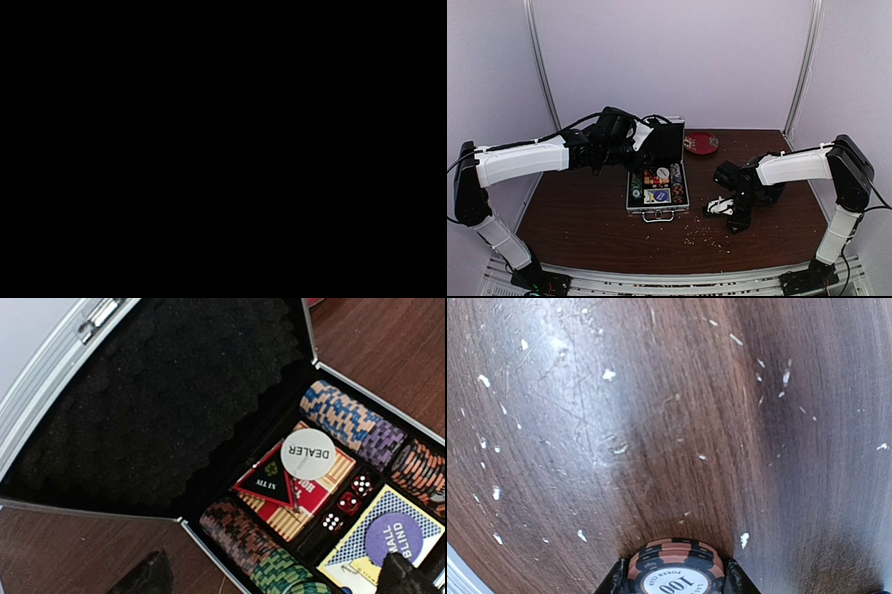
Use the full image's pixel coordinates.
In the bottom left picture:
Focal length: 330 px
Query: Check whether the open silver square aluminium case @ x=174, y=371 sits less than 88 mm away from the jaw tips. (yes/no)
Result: No
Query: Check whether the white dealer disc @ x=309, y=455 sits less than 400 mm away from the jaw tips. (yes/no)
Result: Yes
